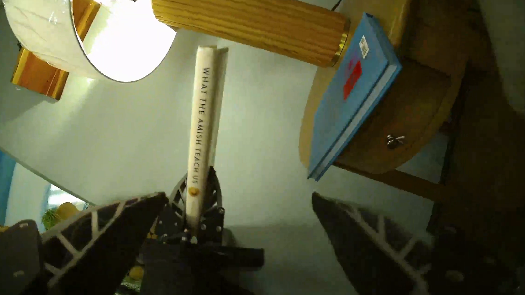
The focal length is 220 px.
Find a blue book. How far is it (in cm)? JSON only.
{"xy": [369, 68], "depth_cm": 23.0}
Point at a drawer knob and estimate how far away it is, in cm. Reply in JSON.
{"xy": [394, 143], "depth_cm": 30.0}
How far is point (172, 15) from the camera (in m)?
0.481
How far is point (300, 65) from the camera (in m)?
0.831
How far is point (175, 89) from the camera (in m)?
0.850
